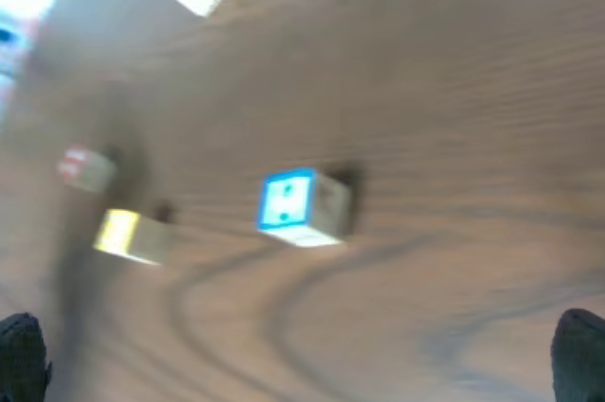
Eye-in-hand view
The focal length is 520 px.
The estimated width of the block at (304, 198) is 4.5cm.
